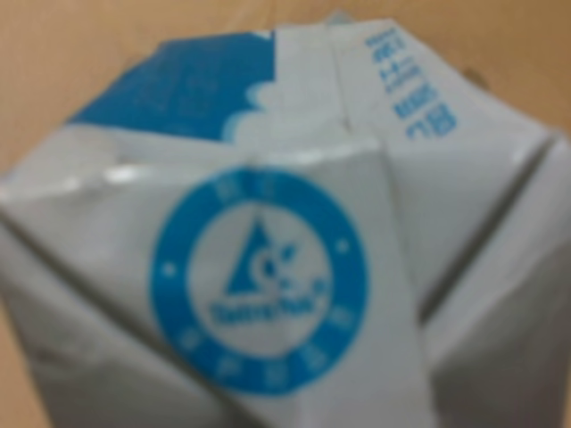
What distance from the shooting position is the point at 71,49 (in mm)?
356
